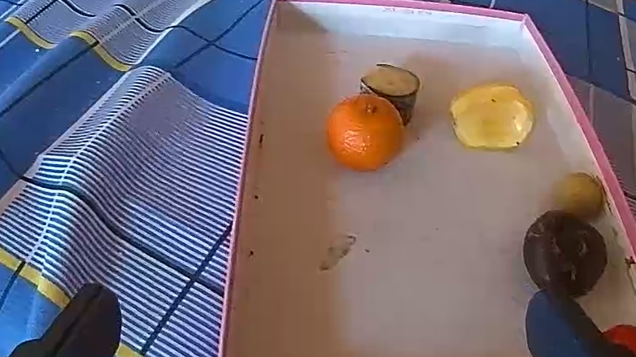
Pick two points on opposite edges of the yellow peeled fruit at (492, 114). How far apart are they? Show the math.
Physical size ≈ 3.8 cm
Edges: (492, 83), (492, 149)
Apparent size = 149 − 83 = 66 px
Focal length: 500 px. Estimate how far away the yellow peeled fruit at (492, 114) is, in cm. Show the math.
Distance from the camera = focal length × physical size ÷ apparent size = 500 × 3.8 ÷ 66 = 28.8 cm
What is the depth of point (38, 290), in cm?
18.9
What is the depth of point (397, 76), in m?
0.287
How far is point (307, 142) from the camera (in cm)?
27.8
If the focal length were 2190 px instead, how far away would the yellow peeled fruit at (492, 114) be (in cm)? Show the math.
Distance from the camera = focal length × physical size ÷ apparent size = 2190 × 3.8 ÷ 66 = 126.1 cm
